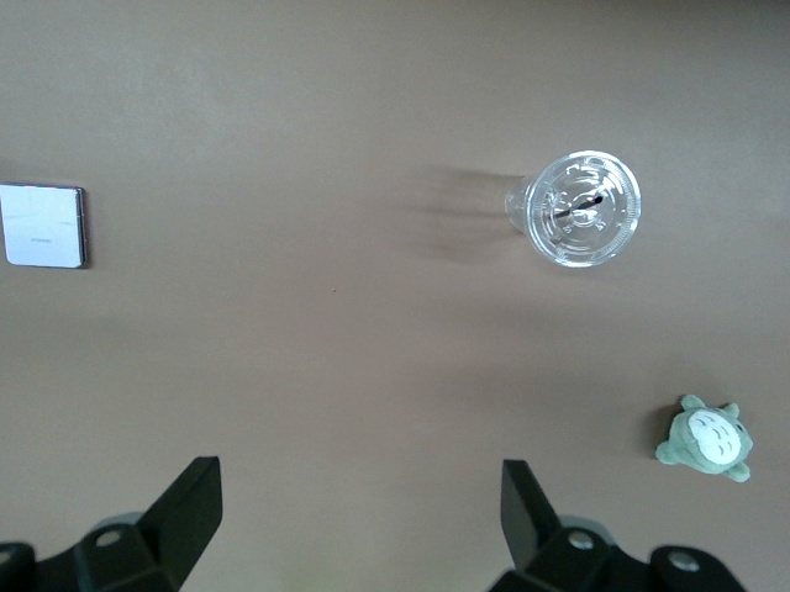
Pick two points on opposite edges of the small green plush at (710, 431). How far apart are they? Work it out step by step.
Real span: about 7.7 cm
Edges: (701, 471), (716, 409)
Apparent span = sqrt((716 - 701)^2 + (471 - 409)^2) = 64 px
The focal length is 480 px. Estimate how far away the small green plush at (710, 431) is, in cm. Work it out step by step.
Distance from the camera = focal length * real span / apparent span = 480 * 7.7 / 64 = 57.8 cm
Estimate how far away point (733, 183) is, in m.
0.547
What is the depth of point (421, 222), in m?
0.538
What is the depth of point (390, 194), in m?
0.529
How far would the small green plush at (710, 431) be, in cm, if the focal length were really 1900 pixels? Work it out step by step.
Distance from the camera = focal length * real span / apparent span = 1900 * 7.7 / 64 = 228.6 cm
